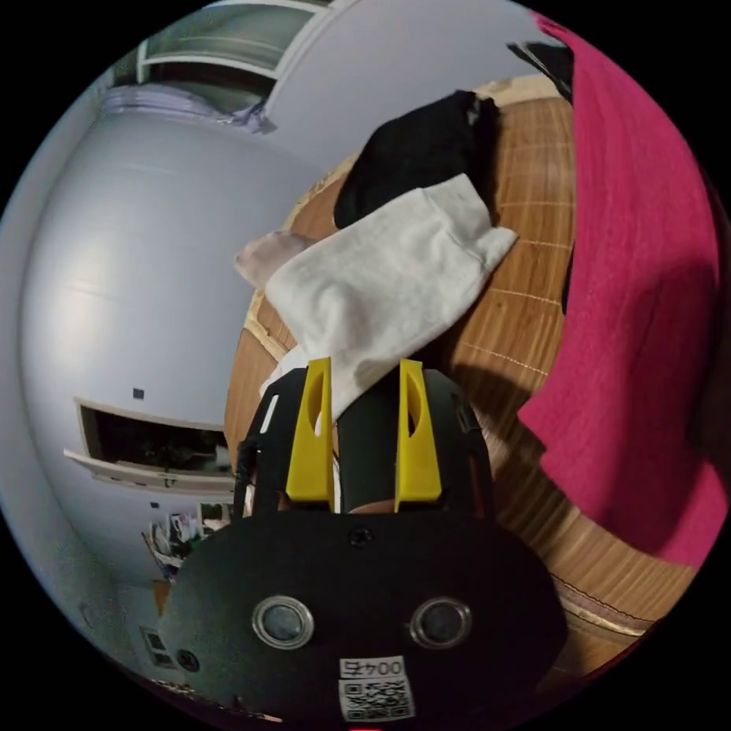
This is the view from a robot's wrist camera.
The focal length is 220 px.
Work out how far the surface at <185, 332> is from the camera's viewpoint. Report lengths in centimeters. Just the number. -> 155.6
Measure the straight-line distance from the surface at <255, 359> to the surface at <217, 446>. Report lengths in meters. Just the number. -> 3.137
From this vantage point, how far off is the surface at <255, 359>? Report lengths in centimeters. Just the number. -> 115.2
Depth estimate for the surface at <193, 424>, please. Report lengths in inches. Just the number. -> 74.1
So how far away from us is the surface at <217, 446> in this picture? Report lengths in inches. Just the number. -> 123.7
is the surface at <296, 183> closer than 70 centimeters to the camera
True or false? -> false
